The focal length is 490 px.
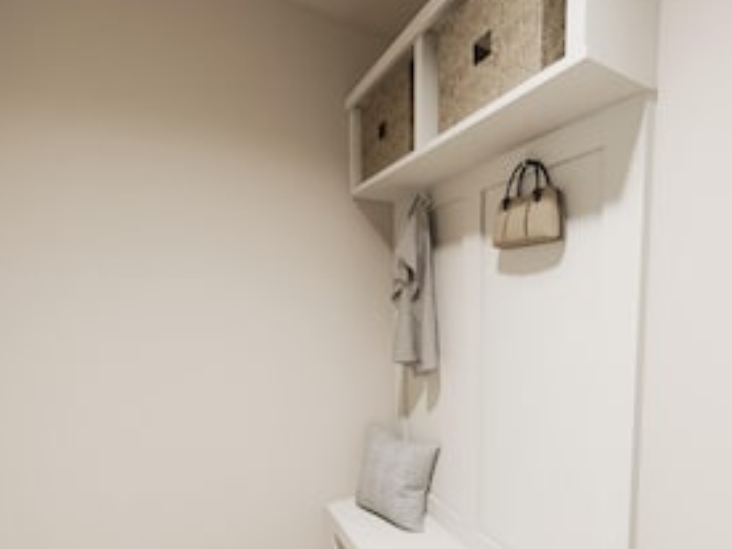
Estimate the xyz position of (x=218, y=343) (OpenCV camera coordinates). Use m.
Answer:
(-0.55, 0.30, 1.97)

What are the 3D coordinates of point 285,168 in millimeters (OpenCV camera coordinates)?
(-299, -399, 2118)

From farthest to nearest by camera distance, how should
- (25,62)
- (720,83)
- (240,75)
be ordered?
(240,75)
(25,62)
(720,83)

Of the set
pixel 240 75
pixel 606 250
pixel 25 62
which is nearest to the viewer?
pixel 606 250

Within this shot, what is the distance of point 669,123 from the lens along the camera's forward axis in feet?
3.52

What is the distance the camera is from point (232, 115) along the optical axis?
2.03 m

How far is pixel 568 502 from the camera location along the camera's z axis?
1225mm

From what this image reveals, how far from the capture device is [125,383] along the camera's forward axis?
182 cm

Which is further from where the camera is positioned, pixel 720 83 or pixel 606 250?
pixel 606 250

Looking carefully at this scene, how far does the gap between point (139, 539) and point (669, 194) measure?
2.05m

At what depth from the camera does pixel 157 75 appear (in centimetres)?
192

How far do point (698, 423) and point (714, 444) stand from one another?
52mm

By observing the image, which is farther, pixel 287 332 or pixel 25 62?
pixel 287 332

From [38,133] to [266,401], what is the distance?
1189mm

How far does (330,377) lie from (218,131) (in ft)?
3.54

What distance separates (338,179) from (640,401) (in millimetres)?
1538

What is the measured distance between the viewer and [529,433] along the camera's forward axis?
4.57 ft

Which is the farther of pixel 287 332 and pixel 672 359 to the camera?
pixel 287 332

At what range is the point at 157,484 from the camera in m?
1.84

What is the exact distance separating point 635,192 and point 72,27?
5.93 ft

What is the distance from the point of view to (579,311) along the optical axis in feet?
4.06

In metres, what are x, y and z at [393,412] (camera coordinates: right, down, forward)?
(0.16, 0.69, 2.27)

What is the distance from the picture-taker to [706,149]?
990mm
